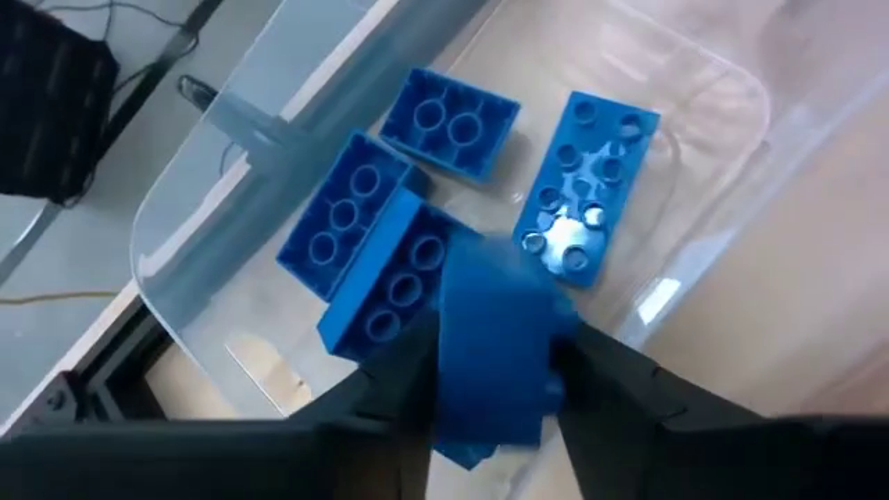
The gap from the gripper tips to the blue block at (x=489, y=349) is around 2.8 cm.
